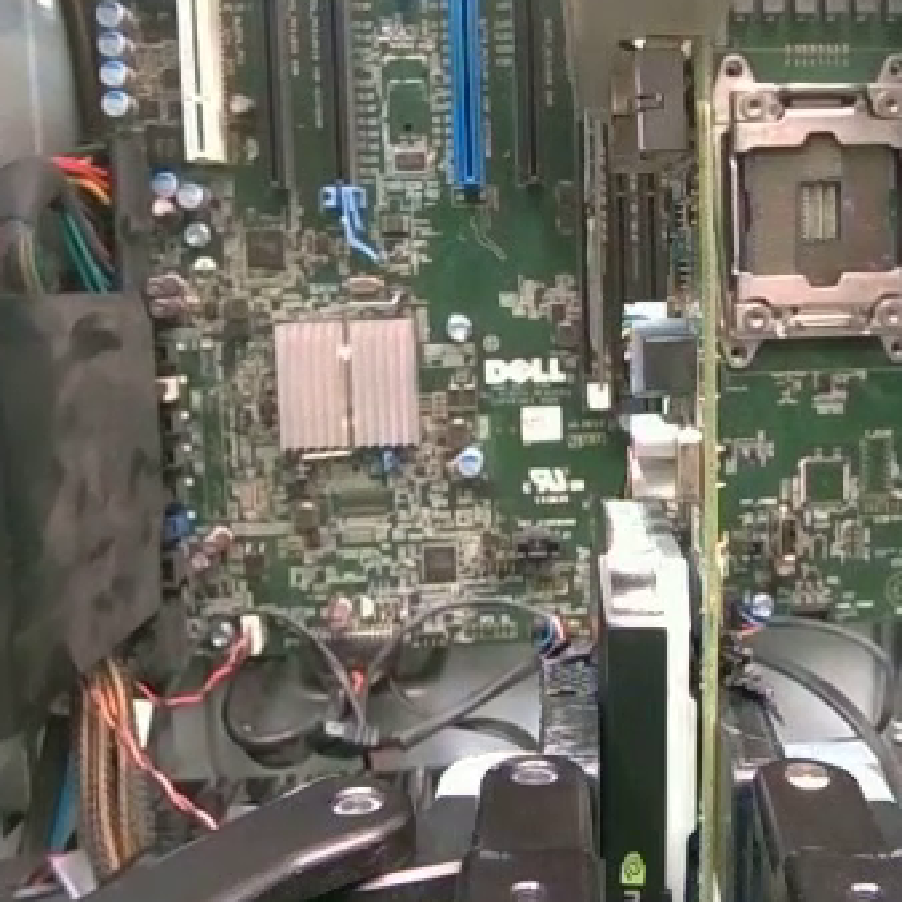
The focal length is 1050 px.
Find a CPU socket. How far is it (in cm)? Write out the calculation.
Position in the image: (825, 158)
Edge pixels: (819, 84), (825, 337)
Apparent size = sqrt((825 - 819)**2 + (337 - 84)**2) = 253 px
Real size ~ 8.4 cm
Distance from the camera = focal length * real size / apparent size = 1050 * 8.4 / 253 = 34.9 cm
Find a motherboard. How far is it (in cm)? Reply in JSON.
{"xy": [428, 294], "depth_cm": 34.5}
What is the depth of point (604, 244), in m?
0.345
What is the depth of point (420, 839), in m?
0.100
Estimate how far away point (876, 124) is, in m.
0.348
